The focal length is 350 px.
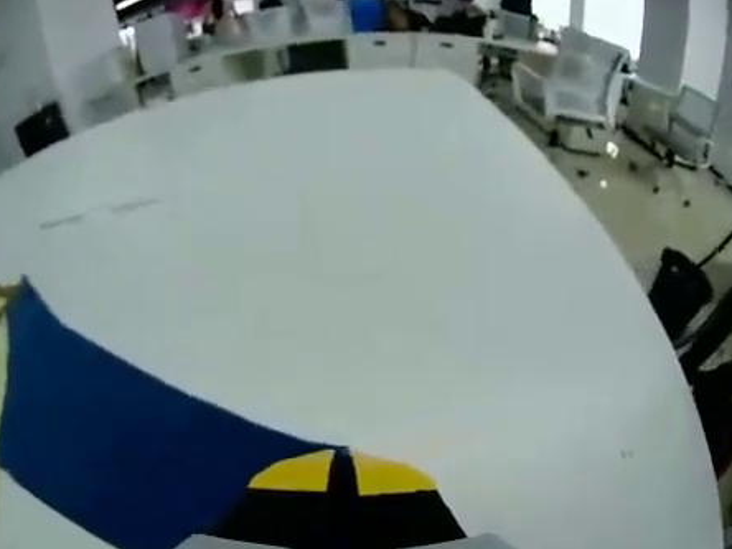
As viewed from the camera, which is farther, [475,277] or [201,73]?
[201,73]

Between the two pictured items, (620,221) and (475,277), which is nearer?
(475,277)

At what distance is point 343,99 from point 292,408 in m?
0.564

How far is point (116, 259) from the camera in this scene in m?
0.288

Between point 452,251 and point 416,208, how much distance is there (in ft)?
0.212

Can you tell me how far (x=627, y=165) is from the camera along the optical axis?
2209 mm

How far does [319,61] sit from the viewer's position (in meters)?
2.734

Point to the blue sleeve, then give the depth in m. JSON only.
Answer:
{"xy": [129, 441], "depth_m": 0.157}

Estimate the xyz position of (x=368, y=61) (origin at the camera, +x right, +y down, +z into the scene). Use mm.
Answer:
(35, -1298, 1852)

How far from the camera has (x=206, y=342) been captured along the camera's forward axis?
0.704ft

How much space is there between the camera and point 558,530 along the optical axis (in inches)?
4.75

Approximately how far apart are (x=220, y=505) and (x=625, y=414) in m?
0.238

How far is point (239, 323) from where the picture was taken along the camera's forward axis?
0.740 ft

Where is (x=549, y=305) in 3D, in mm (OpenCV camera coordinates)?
(132, 20, 226)

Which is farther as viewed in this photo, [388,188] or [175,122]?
[175,122]

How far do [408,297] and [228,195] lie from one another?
235 mm

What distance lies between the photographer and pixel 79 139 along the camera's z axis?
29.78 inches

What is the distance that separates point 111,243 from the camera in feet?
1.021
